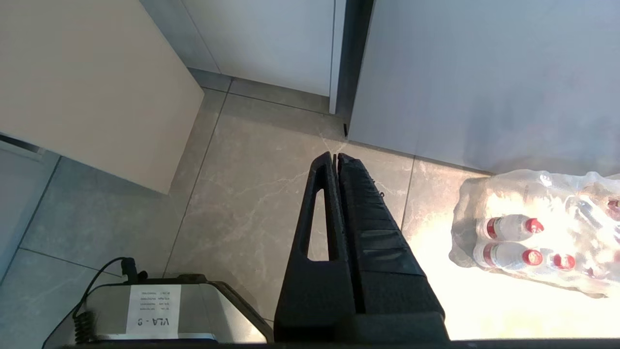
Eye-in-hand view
**Question:** Figure out the depth difference between the spot at x=175, y=60 and the closer spot at x=123, y=317
A: 9cm
B: 33cm
C: 17cm
**Answer:** C

**Question:** Which is at less depth: the spot at x=285, y=134 or the spot at x=591, y=65?
A: the spot at x=285, y=134
B: the spot at x=591, y=65
**Answer:** B

**Question:** Camera distance of the spot at x=182, y=88?
A: 83cm
B: 149cm
**Answer:** A

**Question:** I'd like to know the distance between the spot at x=591, y=65 and the spot at x=153, y=39.
A: 18cm
B: 80cm
C: 38cm
D: 169cm
**Answer:** B

**Question:** Is the spot at x=153, y=39 at less than 140cm from the camera?
A: No
B: Yes
**Answer:** B

